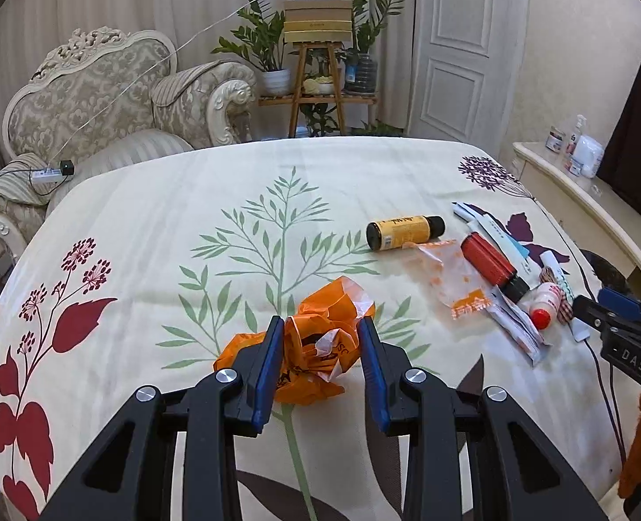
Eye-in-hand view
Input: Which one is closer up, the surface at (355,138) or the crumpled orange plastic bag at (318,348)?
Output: The crumpled orange plastic bag at (318,348).
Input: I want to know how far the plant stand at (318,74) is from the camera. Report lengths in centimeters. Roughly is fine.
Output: 109 centimeters.
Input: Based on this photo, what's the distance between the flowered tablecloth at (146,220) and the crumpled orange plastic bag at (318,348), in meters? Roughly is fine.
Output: 0.26 meters.
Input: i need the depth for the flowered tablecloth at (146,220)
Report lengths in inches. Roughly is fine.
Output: 10 inches.
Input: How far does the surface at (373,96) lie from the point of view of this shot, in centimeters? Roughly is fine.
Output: 115 centimeters.
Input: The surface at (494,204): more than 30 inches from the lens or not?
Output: No.
